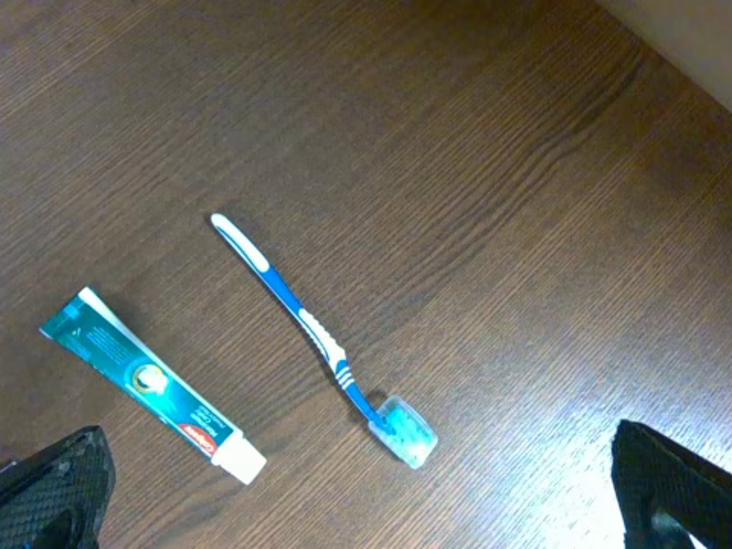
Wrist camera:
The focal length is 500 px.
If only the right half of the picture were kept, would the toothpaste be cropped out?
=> yes
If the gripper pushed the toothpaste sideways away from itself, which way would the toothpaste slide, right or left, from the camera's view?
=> left
